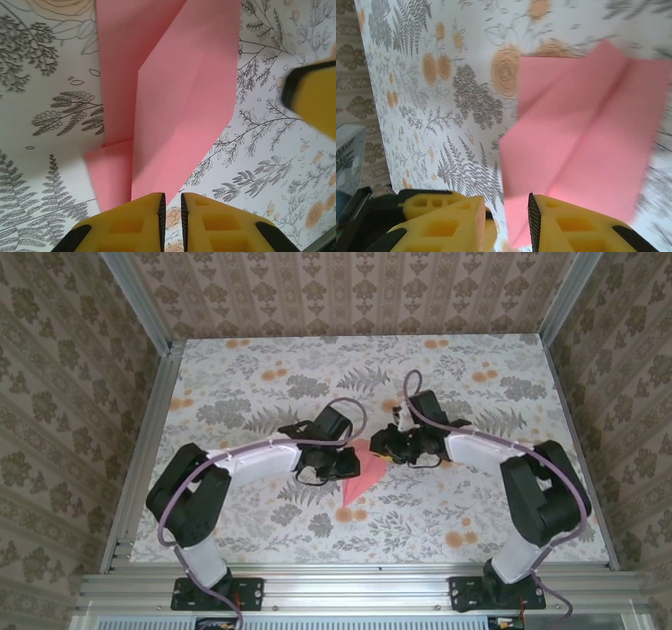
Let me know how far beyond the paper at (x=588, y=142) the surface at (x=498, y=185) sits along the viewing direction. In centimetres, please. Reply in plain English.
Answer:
8.0 cm.
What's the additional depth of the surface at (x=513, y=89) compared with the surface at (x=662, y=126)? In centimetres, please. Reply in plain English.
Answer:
Depth difference is 6.8 cm.
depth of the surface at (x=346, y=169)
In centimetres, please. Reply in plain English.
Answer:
Roughly 11.5 cm.
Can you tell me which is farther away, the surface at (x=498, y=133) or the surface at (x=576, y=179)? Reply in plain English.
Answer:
That's the surface at (x=498, y=133).
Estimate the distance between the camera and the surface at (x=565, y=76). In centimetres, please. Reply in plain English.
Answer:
Depth: 13.0 cm.
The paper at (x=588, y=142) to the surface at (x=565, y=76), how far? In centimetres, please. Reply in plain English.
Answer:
Roughly 4.4 cm.
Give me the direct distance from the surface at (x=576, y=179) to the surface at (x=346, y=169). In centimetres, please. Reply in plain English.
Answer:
They're about 14.3 cm apart.
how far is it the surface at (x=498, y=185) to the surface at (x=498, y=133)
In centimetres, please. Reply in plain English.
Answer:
Close to 5.7 cm.
